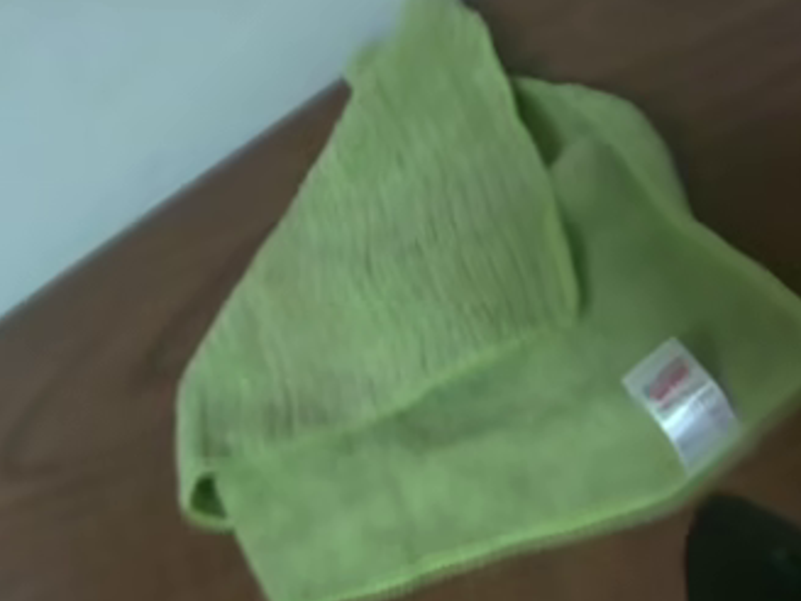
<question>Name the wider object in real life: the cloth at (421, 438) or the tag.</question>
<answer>cloth</answer>
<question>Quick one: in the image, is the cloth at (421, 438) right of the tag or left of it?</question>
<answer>left</answer>
